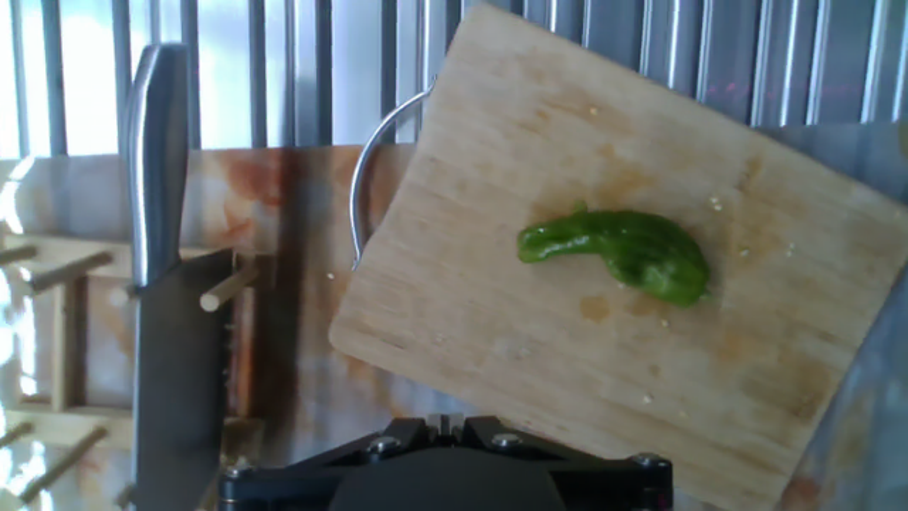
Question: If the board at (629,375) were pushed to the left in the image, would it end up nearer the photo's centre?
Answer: Yes.

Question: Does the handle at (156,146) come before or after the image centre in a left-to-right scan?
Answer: Before.

